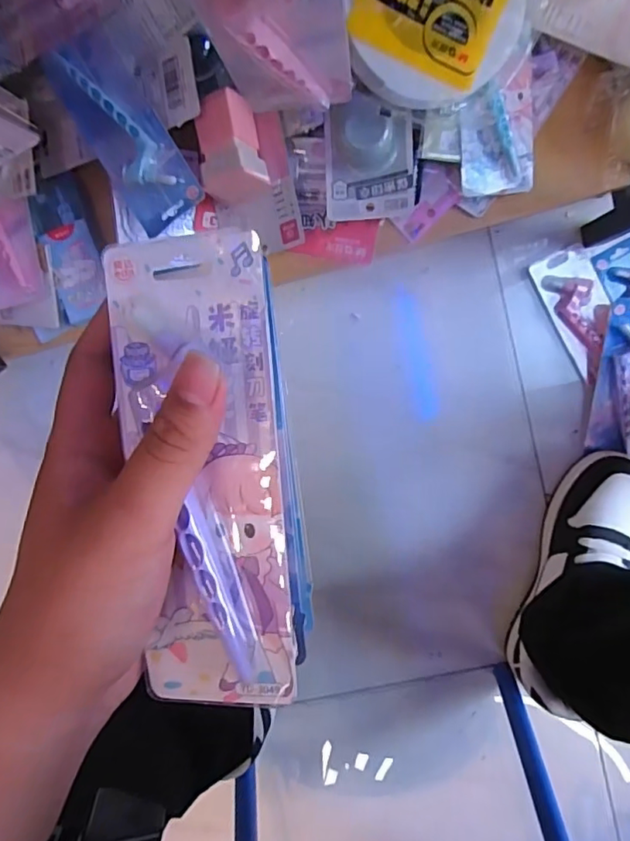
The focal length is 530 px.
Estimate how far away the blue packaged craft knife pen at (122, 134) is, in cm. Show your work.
Opposite edges: (69, 42), (176, 218)
Physical size across the view ≈ 17.3 cm
Size in the image = √((176 - 69)² + (218 - 42)²) = 206 px
Depth = focal length · physical size / size in the image = 530 · 17.3 / 206 = 44.5 cm
